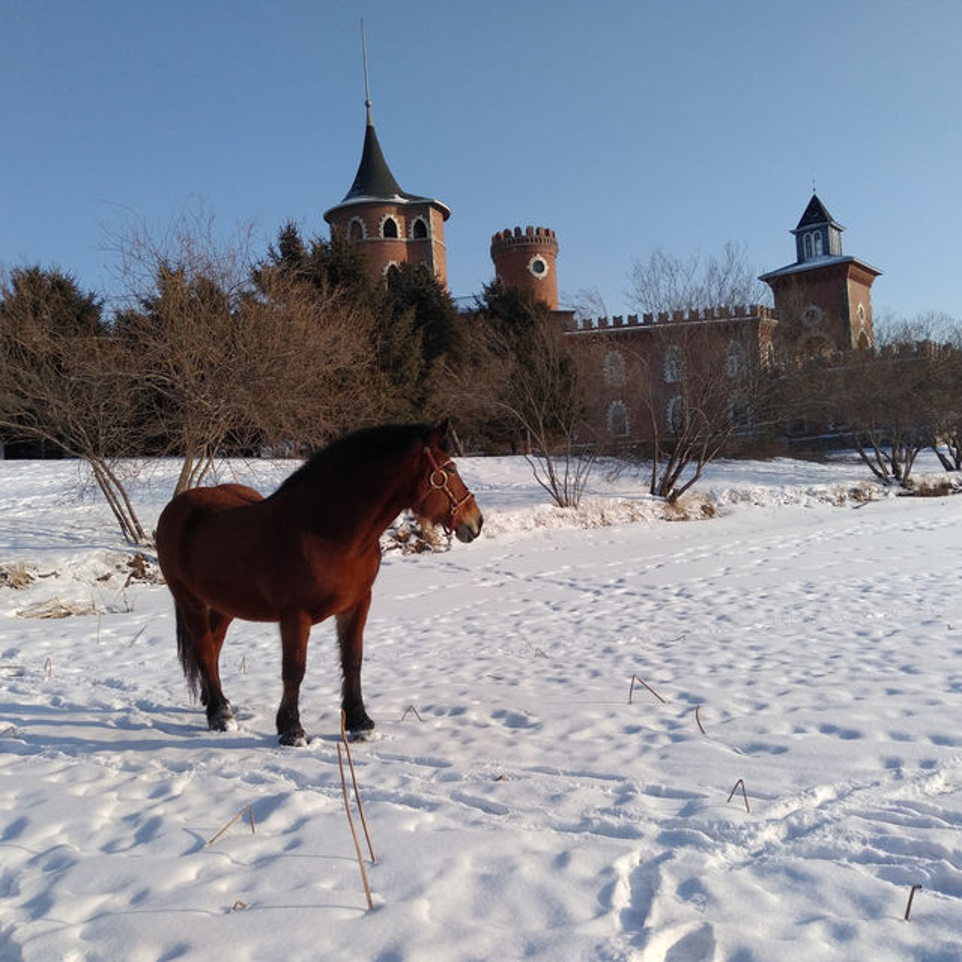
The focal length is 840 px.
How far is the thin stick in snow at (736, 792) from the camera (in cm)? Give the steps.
Endpoints: (738, 779), (749, 813)
Actual size ≈ 15.0 cm
Size in the image = √((749 − 738)² + (813 − 779)²) = 36 px
Distance = focal length × actual size / size in the image = 840 × 15.0 / 36 = 350.0 cm
